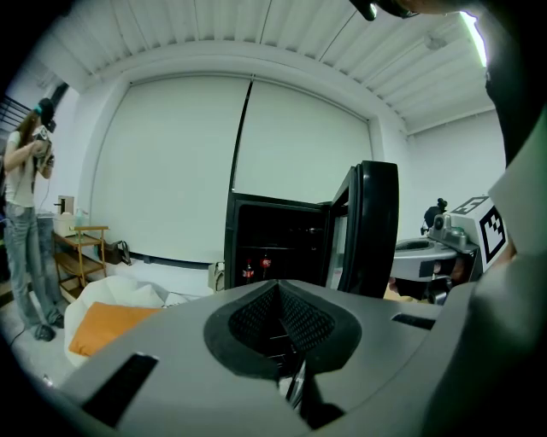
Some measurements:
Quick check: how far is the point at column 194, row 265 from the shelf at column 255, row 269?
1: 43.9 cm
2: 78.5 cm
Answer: 2
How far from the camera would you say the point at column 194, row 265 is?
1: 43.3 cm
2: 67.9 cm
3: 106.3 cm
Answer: 3
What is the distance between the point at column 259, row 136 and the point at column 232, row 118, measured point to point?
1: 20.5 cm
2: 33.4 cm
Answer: 2
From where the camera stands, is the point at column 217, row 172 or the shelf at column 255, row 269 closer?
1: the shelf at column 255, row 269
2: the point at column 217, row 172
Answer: 1
